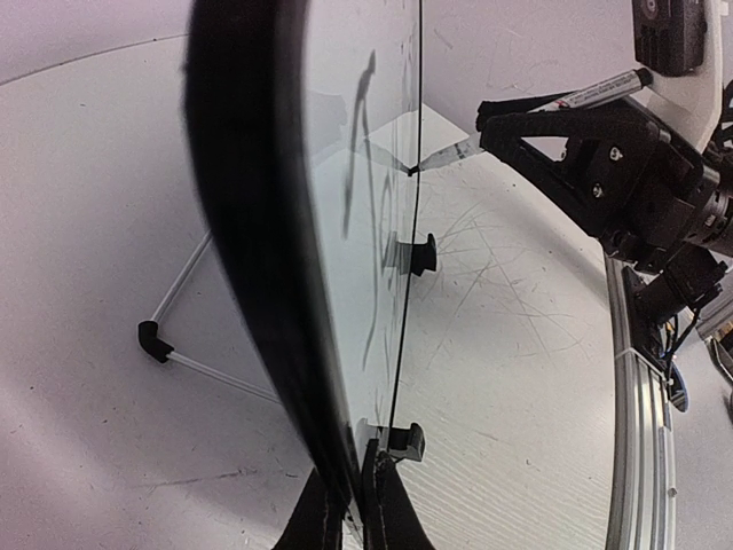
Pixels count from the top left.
### What planar nudge makes the fingers point straight at the marker at column 624, row 85?
128mm right, then 105mm up

### find the forward offset of the marker at column 624, row 85 from the fingertips along the approach axis
104mm

